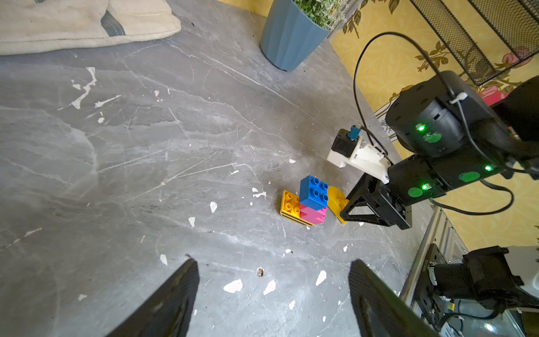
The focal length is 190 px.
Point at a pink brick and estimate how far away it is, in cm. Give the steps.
Position in the image: (311, 215)
Edges: (299, 213), (324, 216)
Size in the image = sqrt((324 - 299)**2 + (216 - 213)**2) = 25 px
True size ~ 3.5 cm
Depth = focal length * true size / size in the image = 190 * 3.5 / 25 = 26.6 cm
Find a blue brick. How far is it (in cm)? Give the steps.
Position in the image: (313, 188)
Edges: (300, 191), (327, 194)
Size in the image = sqrt((327 - 300)**2 + (194 - 191)**2) = 27 px
True size ~ 3.5 cm
Depth = focal length * true size / size in the image = 190 * 3.5 / 27 = 24.6 cm
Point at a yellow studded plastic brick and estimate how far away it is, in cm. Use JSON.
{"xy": [290, 199], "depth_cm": 28.5}
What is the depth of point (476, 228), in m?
0.59
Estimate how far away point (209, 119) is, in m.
0.29
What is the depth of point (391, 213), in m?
0.25
